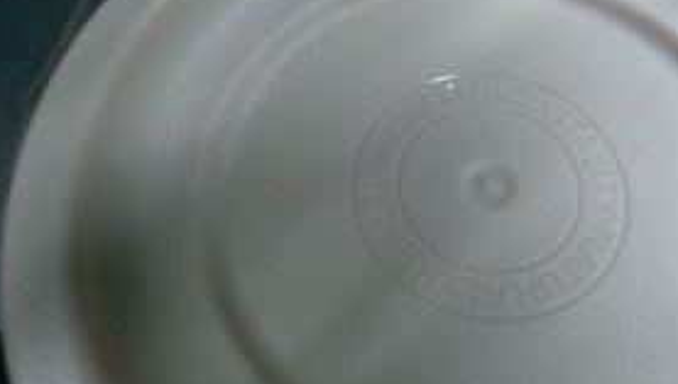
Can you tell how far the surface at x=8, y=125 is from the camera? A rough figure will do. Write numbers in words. six inches
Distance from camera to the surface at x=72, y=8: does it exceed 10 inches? no
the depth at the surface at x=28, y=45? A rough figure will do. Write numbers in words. seven inches
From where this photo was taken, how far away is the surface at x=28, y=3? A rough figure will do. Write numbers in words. seven inches
